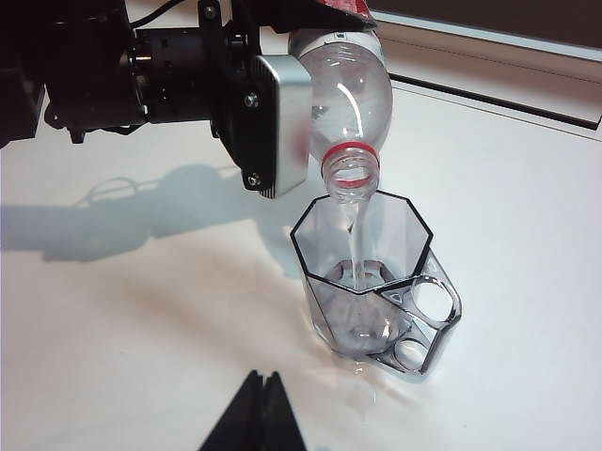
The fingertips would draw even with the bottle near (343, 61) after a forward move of 0.202 m.
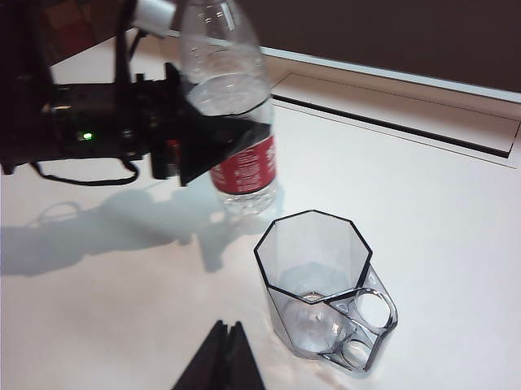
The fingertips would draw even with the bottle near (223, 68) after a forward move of 0.210 m.
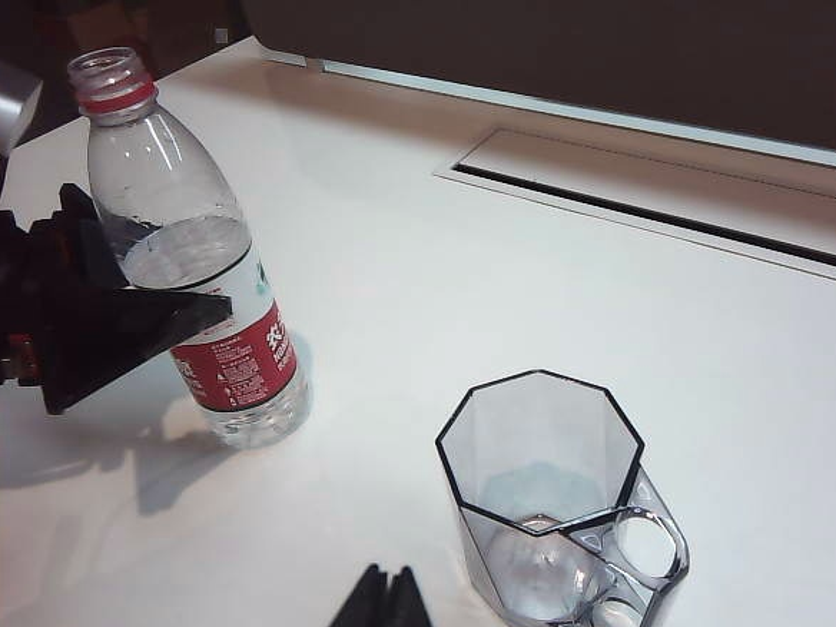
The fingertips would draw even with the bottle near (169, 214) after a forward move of 0.225 m.
